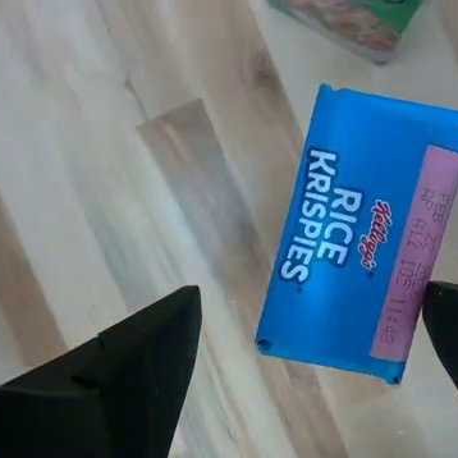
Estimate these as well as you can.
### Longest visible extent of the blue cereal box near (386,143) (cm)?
roughly 6.9 centimetres

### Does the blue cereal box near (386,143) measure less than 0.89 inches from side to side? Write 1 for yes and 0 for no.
0

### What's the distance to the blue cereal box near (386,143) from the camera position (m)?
roughly 0.102 metres

